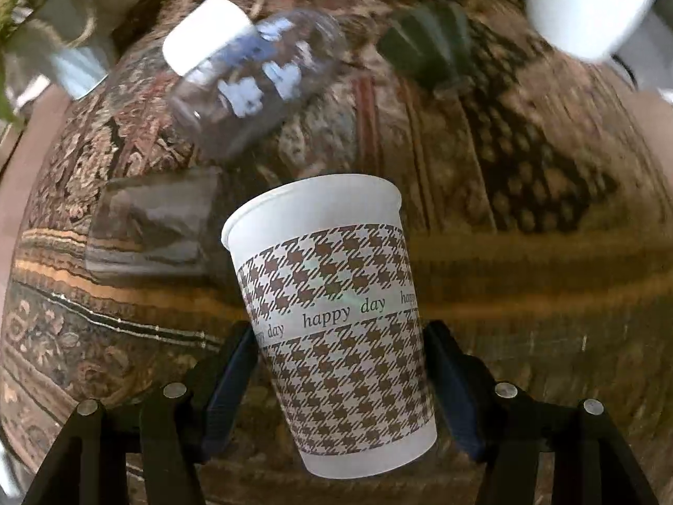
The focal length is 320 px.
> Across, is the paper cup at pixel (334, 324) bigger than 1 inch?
yep
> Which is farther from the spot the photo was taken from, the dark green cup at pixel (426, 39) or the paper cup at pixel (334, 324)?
dark green cup
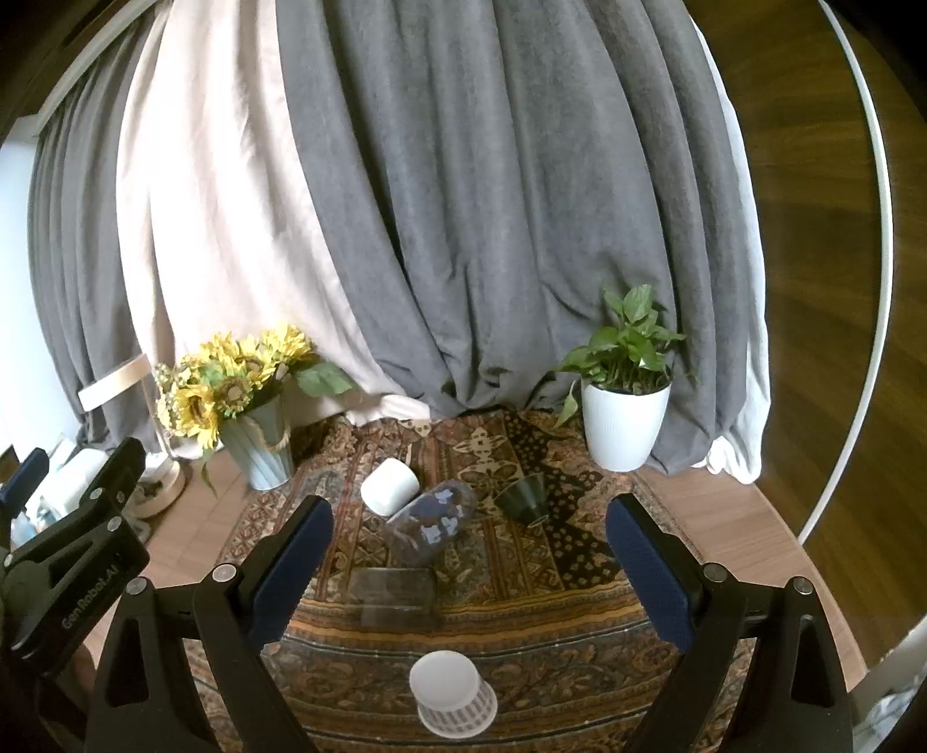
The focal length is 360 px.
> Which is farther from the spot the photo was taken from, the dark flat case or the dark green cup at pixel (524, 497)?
dark green cup
